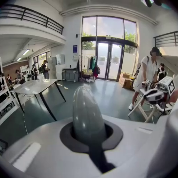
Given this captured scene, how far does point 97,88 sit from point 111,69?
5.715 ft

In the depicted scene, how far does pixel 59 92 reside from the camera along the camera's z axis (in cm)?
126.7

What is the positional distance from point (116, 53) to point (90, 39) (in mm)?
1793

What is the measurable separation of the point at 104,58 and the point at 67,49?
2.405 m

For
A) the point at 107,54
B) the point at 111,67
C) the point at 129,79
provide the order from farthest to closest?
the point at 111,67 → the point at 107,54 → the point at 129,79

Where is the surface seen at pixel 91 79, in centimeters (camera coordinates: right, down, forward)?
(14.2, -57.6, 323.2)

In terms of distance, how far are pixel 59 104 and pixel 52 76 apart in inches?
113.39

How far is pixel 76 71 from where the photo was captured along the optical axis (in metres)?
2.828

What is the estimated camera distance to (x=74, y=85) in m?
2.501

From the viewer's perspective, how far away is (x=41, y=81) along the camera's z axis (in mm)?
927

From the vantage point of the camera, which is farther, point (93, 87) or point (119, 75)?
point (119, 75)

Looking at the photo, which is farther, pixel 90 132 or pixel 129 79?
pixel 129 79

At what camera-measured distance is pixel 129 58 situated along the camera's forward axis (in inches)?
99.39

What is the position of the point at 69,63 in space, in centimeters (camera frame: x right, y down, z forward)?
(-125.8, -170.3, 310.0)

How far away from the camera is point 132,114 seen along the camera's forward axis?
1.115 meters

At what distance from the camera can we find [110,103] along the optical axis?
1530mm

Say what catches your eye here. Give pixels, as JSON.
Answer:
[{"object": "dark-legged table", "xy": [36, 87]}]

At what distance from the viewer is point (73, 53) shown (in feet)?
9.059
